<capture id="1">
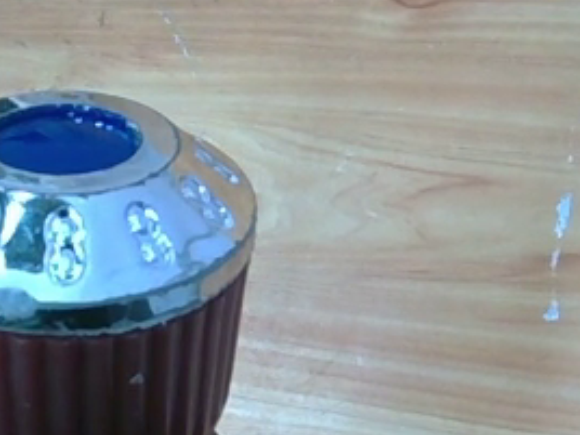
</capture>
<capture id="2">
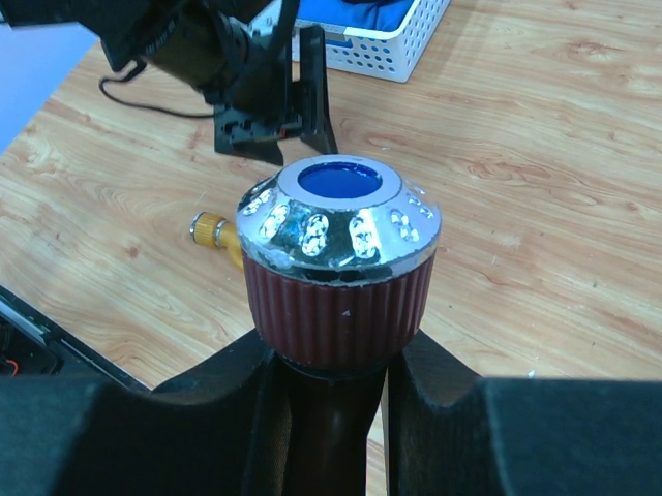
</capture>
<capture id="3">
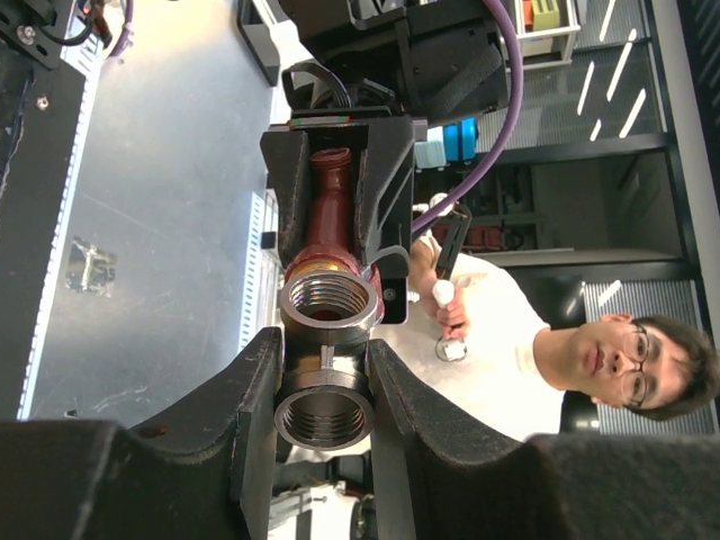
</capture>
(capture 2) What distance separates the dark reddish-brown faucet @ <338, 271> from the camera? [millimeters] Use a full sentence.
The distance between the lens and the dark reddish-brown faucet @ <338, 271> is 73 mm.
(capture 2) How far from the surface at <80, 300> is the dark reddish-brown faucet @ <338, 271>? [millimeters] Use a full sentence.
The actual distance between the dark reddish-brown faucet @ <338, 271> and the surface at <80, 300> is close to 574 mm.
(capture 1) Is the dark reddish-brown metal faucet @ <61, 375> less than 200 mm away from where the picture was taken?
Yes.
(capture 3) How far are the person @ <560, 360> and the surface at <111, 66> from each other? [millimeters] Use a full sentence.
The vector from the person @ <560, 360> to the surface at <111, 66> has a length of 886 mm.
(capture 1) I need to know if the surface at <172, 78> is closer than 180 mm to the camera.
No.
